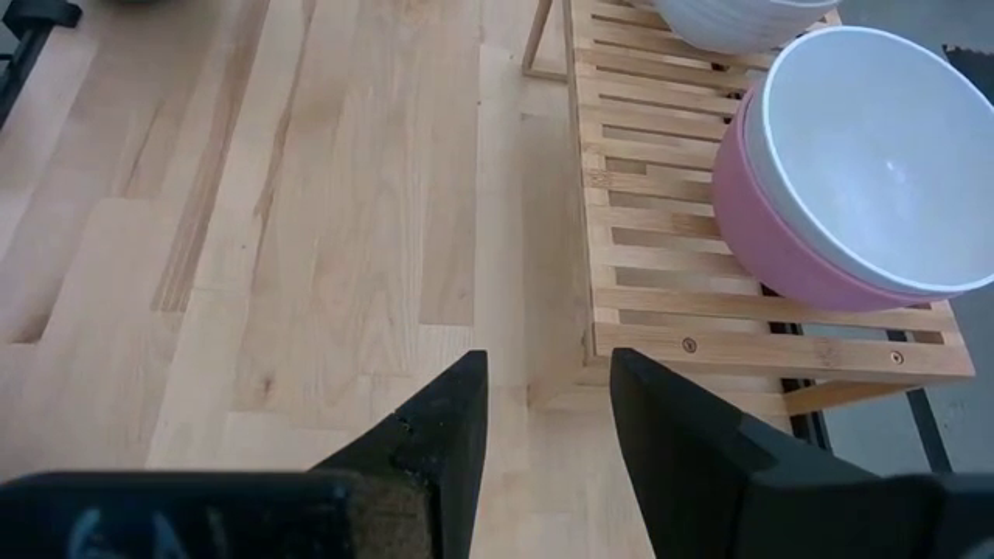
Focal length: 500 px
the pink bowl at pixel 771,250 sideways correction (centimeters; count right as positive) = +13
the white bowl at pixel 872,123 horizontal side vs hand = right
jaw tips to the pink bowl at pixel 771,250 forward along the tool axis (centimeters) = 15
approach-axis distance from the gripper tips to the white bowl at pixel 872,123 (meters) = 0.21
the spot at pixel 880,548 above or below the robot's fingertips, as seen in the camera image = below
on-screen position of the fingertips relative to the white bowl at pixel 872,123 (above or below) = below
